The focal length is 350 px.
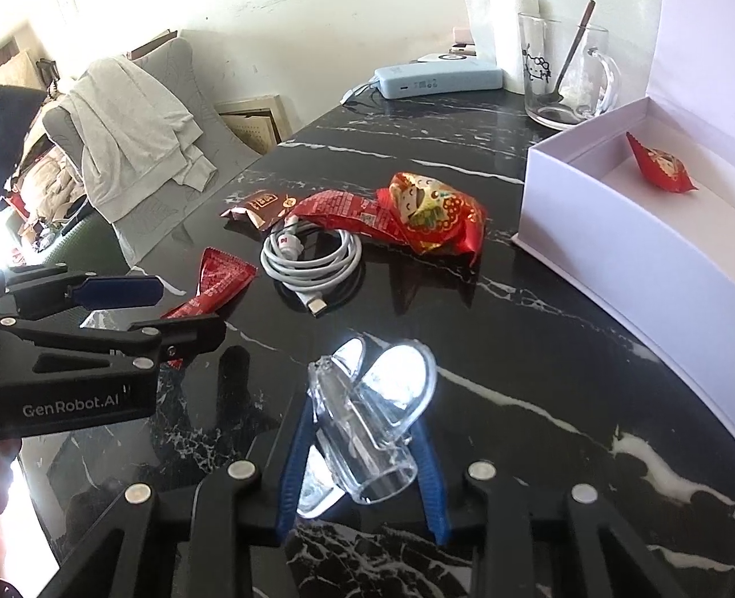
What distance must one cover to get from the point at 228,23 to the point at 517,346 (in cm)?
101.1

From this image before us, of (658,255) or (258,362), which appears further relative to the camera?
(258,362)

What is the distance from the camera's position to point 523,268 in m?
0.172

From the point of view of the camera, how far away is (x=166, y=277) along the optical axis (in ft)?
0.726

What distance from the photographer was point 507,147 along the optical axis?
0.258m

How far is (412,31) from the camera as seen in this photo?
1.671ft

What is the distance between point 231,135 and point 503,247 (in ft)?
2.920

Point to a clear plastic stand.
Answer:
[367, 418]

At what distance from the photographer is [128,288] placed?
16.5 centimetres

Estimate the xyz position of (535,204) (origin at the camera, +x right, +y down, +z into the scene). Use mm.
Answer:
(84, -47, 156)

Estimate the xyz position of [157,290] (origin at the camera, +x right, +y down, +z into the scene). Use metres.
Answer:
(-0.125, -0.006, 0.184)

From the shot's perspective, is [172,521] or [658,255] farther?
[658,255]

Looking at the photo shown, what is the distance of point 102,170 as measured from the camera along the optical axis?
0.585 metres

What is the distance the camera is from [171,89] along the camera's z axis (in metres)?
0.695

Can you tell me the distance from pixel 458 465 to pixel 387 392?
0.037 meters

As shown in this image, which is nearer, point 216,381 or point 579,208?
point 579,208

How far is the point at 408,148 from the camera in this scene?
27.5cm

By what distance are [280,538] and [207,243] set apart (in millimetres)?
221
